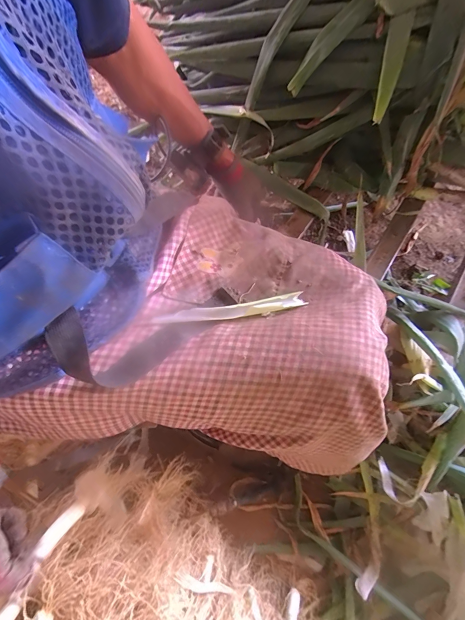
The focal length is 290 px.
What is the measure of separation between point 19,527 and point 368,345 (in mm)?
485

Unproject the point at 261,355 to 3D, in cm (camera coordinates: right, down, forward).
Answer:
(3.1, 4.8, 30.8)

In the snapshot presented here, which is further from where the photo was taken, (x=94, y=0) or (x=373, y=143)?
(x=373, y=143)

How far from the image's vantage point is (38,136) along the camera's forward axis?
0.506ft

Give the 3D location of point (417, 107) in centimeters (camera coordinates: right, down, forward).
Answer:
(28.9, -31.6, 45.5)

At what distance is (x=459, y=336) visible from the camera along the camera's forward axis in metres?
0.513

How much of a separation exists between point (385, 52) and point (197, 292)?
0.469 meters

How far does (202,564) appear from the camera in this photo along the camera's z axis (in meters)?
0.478

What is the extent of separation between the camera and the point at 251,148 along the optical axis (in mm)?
594

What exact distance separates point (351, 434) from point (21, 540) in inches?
16.87

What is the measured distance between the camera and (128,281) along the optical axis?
0.298 metres

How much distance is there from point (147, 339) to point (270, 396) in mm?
146

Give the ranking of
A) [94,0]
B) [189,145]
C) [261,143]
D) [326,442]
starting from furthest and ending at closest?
[261,143]
[189,145]
[326,442]
[94,0]

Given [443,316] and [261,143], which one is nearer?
[443,316]

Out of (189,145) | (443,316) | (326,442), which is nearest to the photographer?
(326,442)

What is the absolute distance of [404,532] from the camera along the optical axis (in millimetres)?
632

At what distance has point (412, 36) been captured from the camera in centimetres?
43.2

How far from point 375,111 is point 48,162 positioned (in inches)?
19.88

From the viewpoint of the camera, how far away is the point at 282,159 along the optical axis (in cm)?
57.4

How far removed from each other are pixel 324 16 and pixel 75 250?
0.559 m

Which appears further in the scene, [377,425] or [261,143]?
[261,143]

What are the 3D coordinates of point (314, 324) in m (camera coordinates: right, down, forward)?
(0.092, 0.017, 0.327)

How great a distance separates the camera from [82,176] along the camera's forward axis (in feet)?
0.555
